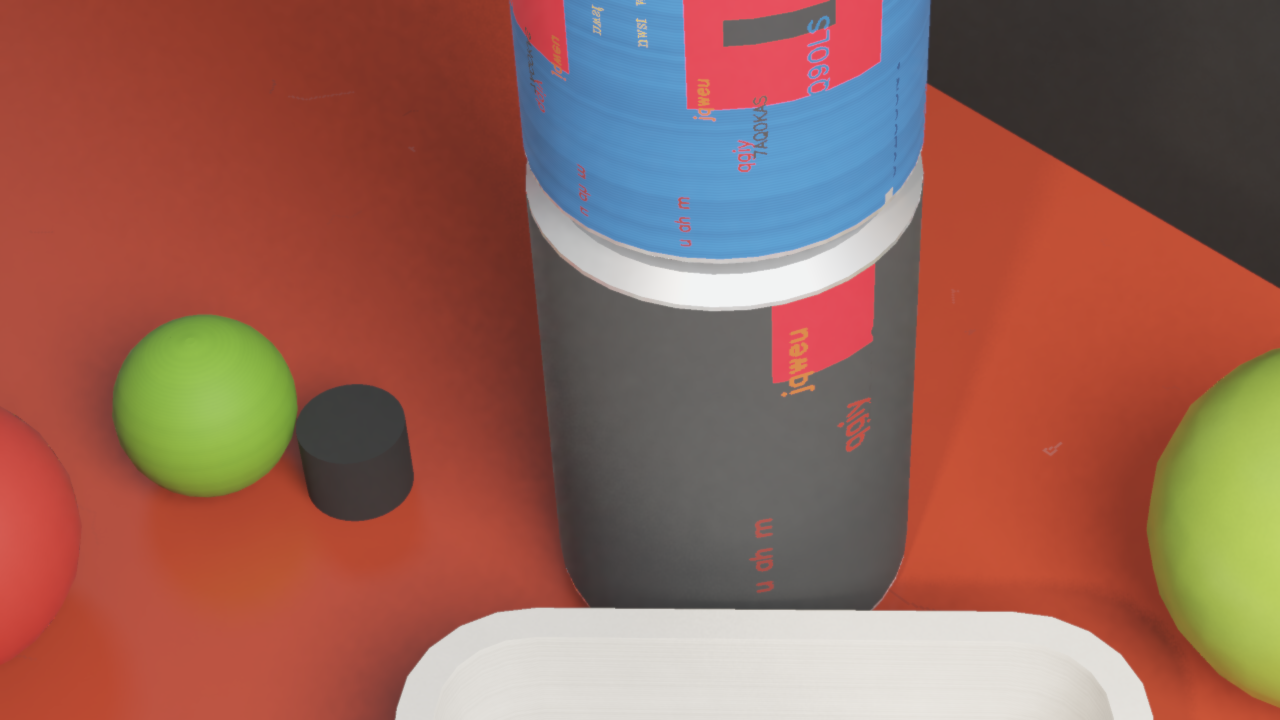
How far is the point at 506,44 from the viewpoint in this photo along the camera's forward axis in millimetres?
686

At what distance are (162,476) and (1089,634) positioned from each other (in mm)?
199

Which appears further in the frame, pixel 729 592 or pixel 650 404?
pixel 729 592

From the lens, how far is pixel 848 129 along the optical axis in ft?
1.458

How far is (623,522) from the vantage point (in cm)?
51.3

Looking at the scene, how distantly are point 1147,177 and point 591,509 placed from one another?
1.351 ft

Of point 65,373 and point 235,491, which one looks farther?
point 65,373

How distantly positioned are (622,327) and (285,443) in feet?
0.401

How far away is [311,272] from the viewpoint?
628 millimetres

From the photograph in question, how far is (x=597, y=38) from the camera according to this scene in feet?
1.410

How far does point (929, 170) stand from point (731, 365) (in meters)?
0.187

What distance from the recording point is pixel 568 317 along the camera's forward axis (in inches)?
19.03

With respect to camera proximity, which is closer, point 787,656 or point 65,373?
point 787,656

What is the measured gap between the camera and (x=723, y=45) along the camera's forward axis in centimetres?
42.3

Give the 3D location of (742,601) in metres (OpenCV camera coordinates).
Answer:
(0.020, 0.048, 0.519)

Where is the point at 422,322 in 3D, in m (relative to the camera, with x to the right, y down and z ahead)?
(-0.051, -0.009, 0.614)

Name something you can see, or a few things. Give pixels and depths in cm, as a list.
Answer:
- ball [204,406]: 55.0 cm

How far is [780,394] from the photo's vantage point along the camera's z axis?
47.9cm
